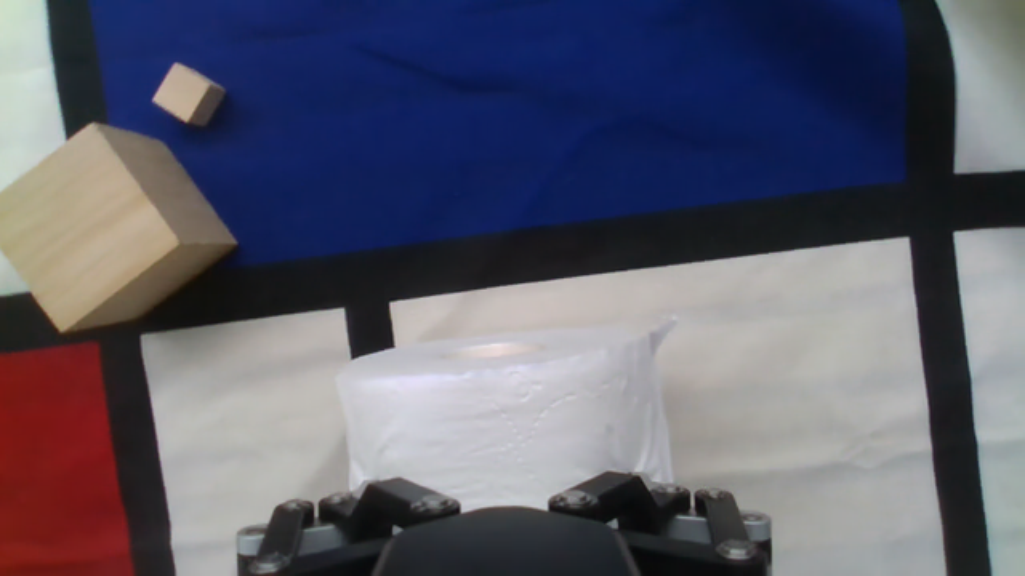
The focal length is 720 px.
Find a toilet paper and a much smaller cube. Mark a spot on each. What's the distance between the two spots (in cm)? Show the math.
Toilet paper: pixel (505, 418), depth ≈ 21.7 cm
Much smaller cube: pixel (189, 93), depth ≈ 32.2 cm
Offset across the image ≈ 18.8 cm
Depth offset = 32.2 - 21.7 = 10.5 cm
Distance = sqrt(offset across the image^2 + depth offset^2) = sqrt(18.8^2 + 10.5^2) = 21.5 cm
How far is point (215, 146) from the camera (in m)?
0.341
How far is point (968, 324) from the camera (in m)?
0.339
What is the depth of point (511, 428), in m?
0.217
